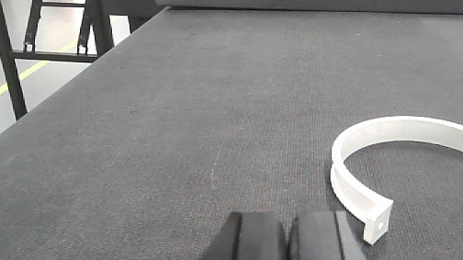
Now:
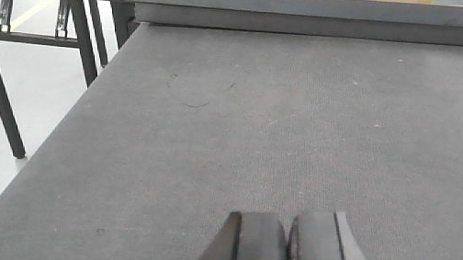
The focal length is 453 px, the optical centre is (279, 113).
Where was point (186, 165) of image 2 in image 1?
[208, 79]
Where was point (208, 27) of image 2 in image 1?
[222, 7]
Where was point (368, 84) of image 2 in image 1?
[370, 35]
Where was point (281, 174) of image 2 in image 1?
[294, 81]
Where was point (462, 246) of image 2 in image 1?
[462, 115]
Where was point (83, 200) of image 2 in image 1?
[117, 98]
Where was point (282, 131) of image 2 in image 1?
[293, 60]
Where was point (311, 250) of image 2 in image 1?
on the gripper
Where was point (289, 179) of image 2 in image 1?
[302, 84]
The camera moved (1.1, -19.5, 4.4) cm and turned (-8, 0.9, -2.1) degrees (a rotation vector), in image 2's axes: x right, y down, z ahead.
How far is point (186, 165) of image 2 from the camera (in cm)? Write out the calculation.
Same point in image 1: (208, 79)
Lens distortion: small
With the camera's turn undone = (208, 79) rotated by (8, -0.9, 2.1) degrees = (202, 11)
Parallax in y = 11 − 165 = -154 px
Pixels from centre = 11 − 113 = -102 px
Depth = (focal length × move down − pixels from centre × move ahead) ÷ parallax = (453 × (-19.5) − (-102) × 4.4) ÷ (-154) = (-8833.5 − (-448.8)) ÷ (-154) = -8384.7 ÷ (-154) = 54.4 cm
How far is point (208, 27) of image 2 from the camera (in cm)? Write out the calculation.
Same point in image 1: (222, 7)
Lens distortion: small
With the camera's turn undone = (222, 7) rotated by (8, -0.9, 2.1) degrees = (217, -65)
Parallax in y = -65 − 27 = -92 px
Pixels from centre = -65 − 113 = -178 px
Depth = (focal length × move down − pixels from centre × move ahead) ÷ parallax = (453 × (-19.5) − (-178) × 4.4) ÷ (-92) = (-8833.5 − (-783.2)) ÷ (-92) = -8050.3 ÷ (-92) = 87.5 cm
